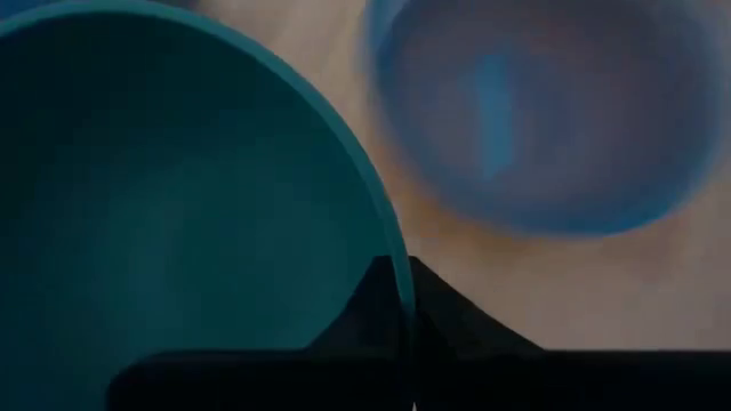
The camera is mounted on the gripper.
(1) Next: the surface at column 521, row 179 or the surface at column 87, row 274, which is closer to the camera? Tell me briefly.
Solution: The surface at column 87, row 274, by the look of it.
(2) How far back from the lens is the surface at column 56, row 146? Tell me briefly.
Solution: Close to 121 mm.
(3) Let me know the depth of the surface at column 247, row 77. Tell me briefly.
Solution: Looks like 110 mm.
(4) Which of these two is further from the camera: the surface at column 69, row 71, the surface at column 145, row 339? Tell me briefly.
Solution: The surface at column 145, row 339 is further.
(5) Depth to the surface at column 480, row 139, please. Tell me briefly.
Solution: I'd estimate 222 mm.
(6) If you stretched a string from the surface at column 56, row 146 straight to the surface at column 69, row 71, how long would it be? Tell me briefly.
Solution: I get 29 mm.
